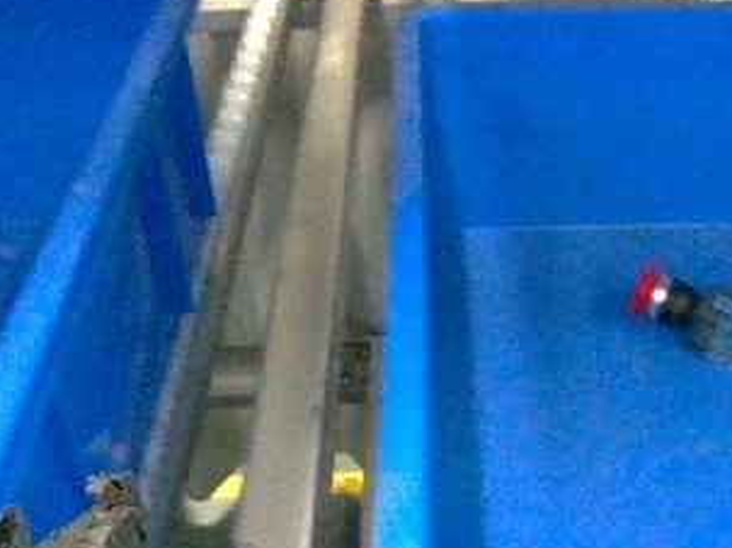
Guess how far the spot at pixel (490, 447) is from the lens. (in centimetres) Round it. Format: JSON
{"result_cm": 55}

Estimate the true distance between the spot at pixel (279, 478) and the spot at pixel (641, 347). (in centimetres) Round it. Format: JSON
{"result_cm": 25}

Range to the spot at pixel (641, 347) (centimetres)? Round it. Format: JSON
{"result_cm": 59}

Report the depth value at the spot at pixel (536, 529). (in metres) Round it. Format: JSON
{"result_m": 0.50}

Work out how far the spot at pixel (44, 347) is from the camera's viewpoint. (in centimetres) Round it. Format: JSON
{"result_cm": 36}

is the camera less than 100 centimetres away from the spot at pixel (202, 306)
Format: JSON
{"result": true}

